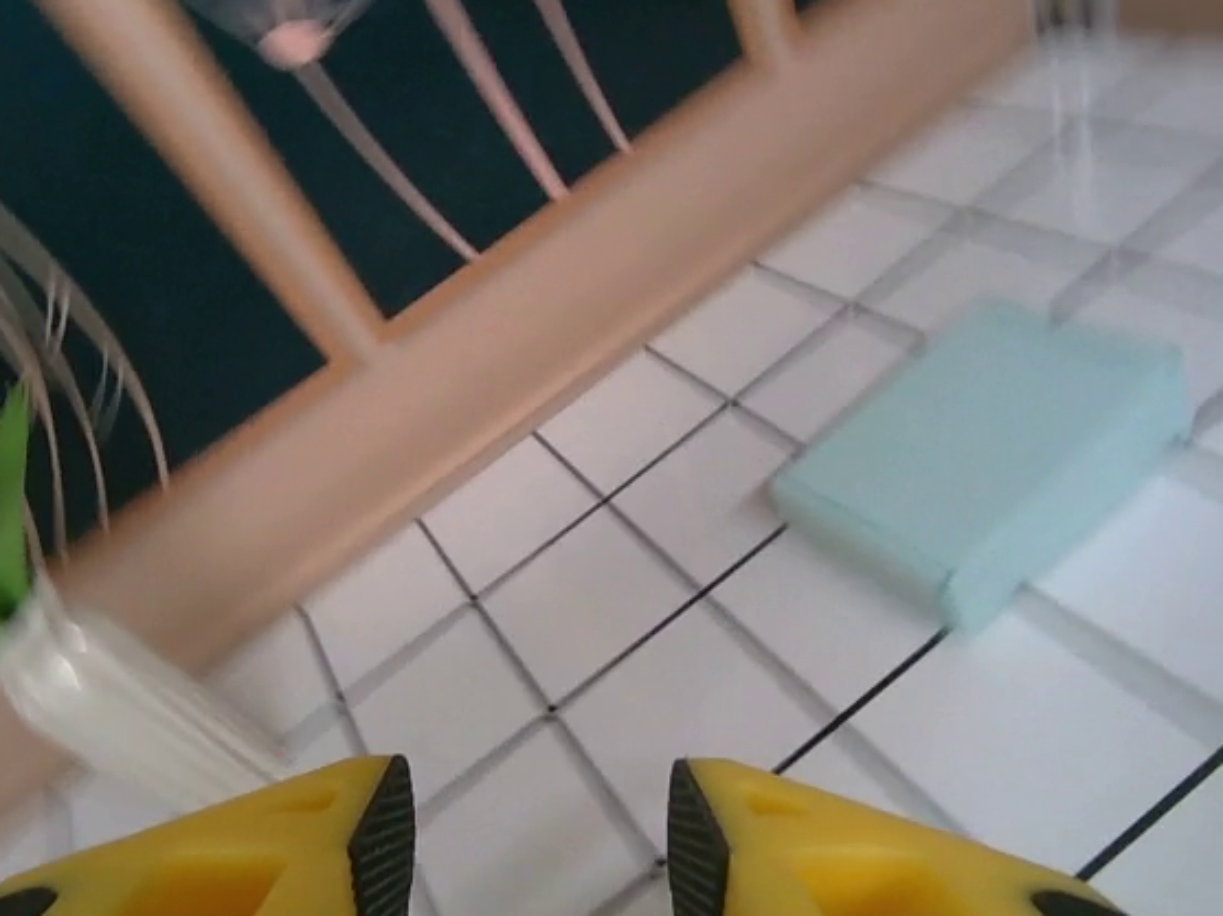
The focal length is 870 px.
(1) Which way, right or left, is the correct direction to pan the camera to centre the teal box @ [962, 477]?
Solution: Right
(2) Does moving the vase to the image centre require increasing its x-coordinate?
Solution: Yes
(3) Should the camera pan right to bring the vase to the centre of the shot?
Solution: No
